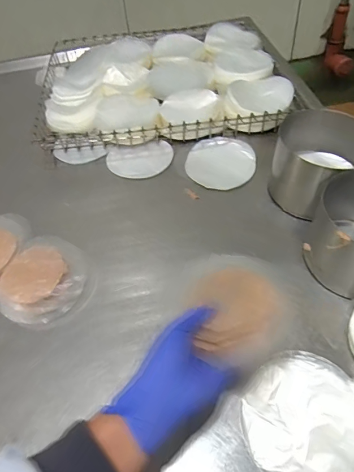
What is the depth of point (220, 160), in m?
0.683
